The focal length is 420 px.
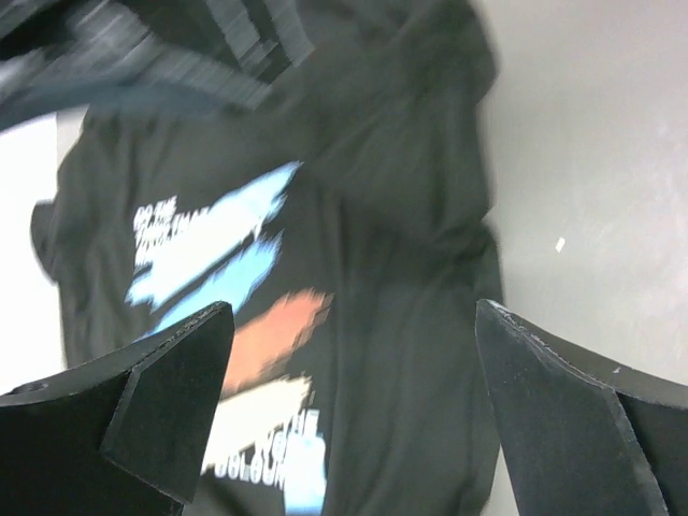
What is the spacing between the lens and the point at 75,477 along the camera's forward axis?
68 mm

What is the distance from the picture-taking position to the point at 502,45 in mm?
233

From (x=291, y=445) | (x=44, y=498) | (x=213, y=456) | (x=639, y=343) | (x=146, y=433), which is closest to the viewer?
(x=44, y=498)

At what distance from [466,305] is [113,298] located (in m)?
0.335

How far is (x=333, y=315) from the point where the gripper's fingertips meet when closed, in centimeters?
13.0

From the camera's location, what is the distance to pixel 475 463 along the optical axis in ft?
0.736

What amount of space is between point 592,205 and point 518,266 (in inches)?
1.82

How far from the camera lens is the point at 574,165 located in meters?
0.213

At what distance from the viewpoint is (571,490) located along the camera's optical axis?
0.083m

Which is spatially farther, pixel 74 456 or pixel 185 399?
pixel 185 399

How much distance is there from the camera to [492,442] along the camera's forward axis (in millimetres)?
221

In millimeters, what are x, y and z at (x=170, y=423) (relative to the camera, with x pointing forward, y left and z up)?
(101, 43, -40)

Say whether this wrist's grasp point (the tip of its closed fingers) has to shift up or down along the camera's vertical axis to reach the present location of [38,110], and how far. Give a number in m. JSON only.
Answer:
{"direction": "up", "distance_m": 0.060}

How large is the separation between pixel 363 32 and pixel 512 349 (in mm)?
235

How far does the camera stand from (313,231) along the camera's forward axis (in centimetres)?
28.9

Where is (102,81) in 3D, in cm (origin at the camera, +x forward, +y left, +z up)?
(11.2, 6.6, 4.8)

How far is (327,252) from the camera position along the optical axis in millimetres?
282

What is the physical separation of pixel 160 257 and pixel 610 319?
1.114ft

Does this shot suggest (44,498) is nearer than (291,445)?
Yes

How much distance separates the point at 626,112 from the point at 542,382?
0.564ft

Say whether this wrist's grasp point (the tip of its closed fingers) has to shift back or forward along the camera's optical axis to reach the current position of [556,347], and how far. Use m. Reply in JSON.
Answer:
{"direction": "back", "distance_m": 0.051}

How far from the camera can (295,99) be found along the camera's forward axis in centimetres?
29.6

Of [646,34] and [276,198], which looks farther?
[276,198]

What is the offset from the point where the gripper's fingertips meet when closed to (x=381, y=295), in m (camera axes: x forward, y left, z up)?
(0.109, -0.018, -0.003)

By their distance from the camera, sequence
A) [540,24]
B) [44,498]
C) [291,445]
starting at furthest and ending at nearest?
[291,445], [540,24], [44,498]

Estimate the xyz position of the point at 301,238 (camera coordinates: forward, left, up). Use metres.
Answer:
(0.294, 0.033, 0.014)

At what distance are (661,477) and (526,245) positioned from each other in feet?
0.570
